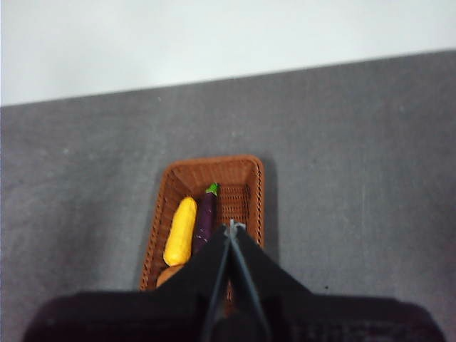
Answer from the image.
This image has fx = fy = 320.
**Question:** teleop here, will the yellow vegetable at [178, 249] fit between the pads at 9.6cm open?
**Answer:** Yep

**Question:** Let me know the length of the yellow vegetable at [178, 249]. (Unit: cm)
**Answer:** 13

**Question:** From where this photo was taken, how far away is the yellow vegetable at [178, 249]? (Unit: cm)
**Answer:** 53

